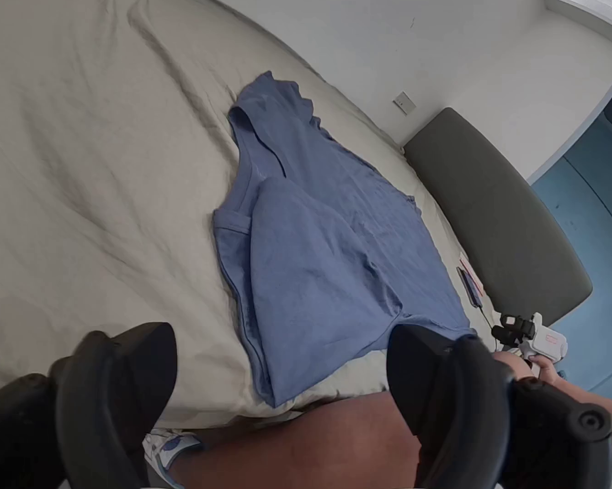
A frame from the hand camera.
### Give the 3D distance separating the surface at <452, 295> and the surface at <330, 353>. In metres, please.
0.575 m

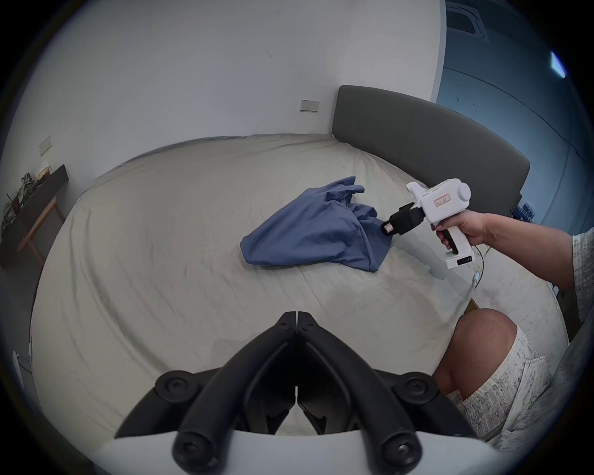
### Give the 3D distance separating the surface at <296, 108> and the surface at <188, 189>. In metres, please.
1.118 m

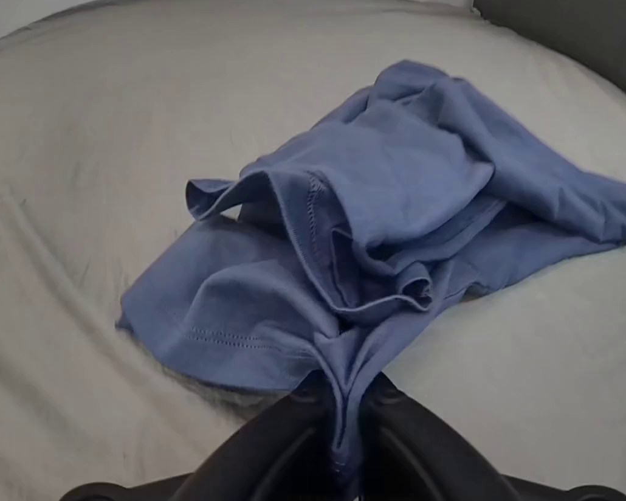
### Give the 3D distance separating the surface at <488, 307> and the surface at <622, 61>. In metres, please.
1.102 m

